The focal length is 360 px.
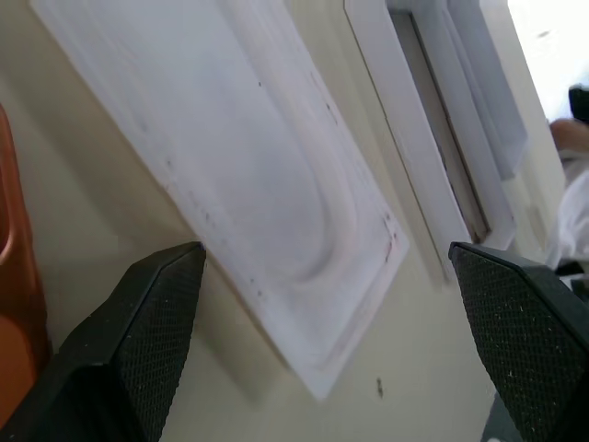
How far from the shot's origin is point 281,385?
11.3cm

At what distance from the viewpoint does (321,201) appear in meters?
0.148

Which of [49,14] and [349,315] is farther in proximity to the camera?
[349,315]

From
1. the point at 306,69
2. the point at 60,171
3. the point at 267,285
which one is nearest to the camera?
the point at 60,171

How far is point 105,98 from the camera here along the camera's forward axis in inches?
3.61

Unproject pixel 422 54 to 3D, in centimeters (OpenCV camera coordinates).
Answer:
(9.2, -12.2, 26.1)

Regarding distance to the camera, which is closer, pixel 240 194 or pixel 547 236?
pixel 240 194

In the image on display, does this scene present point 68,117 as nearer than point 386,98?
Yes

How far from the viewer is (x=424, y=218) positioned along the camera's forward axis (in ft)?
0.700

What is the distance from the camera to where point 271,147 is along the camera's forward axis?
0.133 m

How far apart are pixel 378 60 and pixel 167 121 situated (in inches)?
5.58

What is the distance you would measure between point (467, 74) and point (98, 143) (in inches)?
11.48

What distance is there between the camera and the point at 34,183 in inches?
3.04

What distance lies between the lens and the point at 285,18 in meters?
0.156

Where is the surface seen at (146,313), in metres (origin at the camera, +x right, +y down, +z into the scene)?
(-0.026, 0.016, 0.064)

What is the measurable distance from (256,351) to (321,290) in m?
0.037

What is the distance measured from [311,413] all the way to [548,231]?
1.457 ft

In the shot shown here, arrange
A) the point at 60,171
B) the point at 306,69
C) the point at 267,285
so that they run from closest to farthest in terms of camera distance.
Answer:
the point at 60,171 → the point at 267,285 → the point at 306,69

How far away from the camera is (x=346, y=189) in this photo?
6.33 inches

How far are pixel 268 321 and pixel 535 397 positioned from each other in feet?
0.231

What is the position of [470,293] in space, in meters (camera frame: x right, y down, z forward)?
(0.044, 0.018, 0.091)

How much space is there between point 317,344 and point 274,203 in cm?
5.2

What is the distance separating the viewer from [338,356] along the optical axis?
5.26 inches
